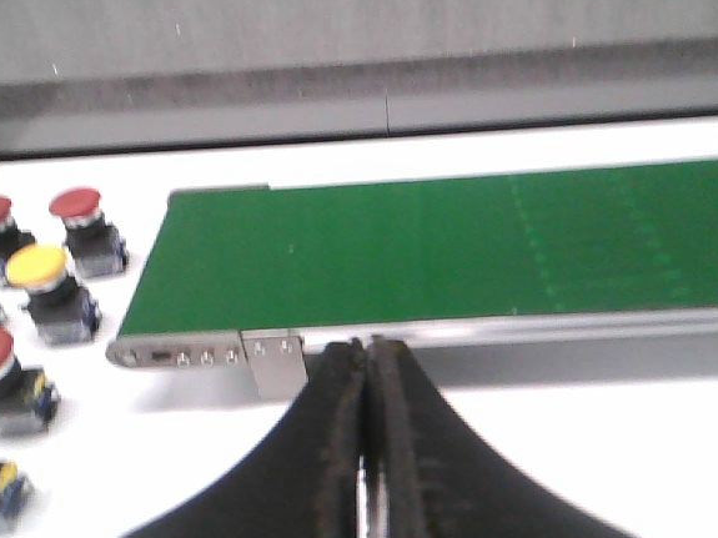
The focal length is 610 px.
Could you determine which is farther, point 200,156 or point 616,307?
point 200,156

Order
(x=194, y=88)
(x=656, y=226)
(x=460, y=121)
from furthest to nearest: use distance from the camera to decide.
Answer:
(x=460, y=121) > (x=194, y=88) > (x=656, y=226)

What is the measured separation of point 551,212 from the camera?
40.8 centimetres

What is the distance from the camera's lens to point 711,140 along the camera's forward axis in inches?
22.88

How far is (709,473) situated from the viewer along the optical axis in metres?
0.349

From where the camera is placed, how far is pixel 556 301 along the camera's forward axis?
351 millimetres

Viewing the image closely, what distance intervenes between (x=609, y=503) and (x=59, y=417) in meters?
0.331

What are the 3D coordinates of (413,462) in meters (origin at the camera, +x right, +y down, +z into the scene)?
(0.007, 0.023, 0.075)

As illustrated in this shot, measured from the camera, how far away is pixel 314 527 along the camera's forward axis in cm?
6.1

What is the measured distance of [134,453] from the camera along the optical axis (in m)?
0.376

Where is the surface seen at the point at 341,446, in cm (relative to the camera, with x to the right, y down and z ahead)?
(-0.2, 2.3, 8.0)

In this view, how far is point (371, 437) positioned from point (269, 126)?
544 mm

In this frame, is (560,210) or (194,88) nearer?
(560,210)

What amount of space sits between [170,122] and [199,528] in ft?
1.937

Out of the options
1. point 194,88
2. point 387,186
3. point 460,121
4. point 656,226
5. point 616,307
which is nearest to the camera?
point 616,307

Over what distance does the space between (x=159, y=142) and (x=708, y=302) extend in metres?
0.501

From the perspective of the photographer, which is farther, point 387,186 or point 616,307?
point 387,186

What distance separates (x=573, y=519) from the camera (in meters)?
0.063

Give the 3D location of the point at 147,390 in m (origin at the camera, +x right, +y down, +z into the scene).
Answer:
(-0.137, 0.078, 0.406)

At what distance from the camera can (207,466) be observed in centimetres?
36.6

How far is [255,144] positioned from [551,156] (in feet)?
0.957

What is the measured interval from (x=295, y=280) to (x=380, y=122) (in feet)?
0.973

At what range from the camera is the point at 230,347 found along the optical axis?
13.62 inches
